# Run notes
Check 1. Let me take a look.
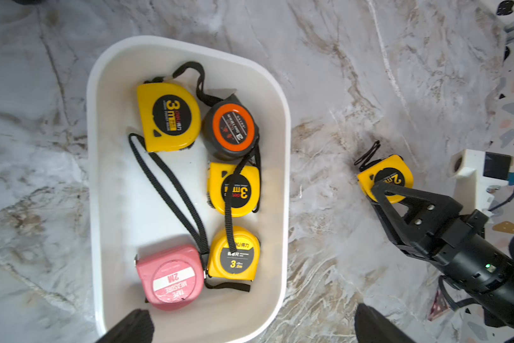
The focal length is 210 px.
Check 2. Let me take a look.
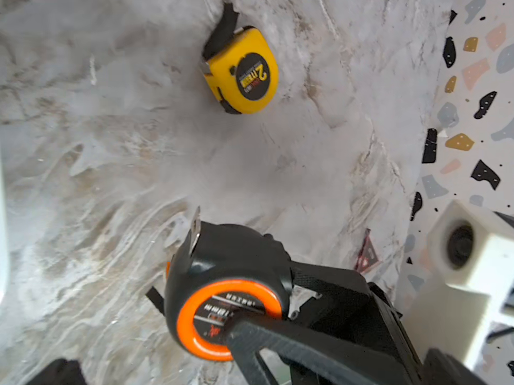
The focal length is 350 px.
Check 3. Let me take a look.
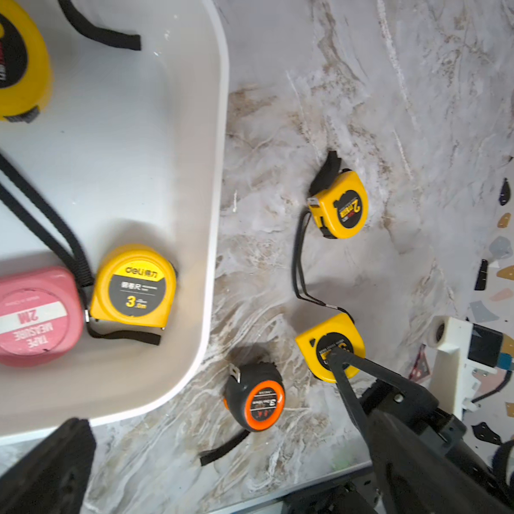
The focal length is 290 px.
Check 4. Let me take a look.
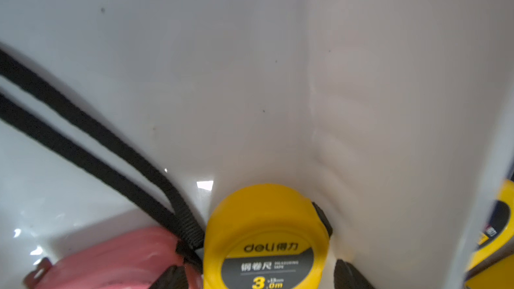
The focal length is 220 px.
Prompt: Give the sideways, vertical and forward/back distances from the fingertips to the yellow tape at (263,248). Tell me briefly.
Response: 0.1 cm to the right, 1.9 cm up and 0.4 cm back to get there.

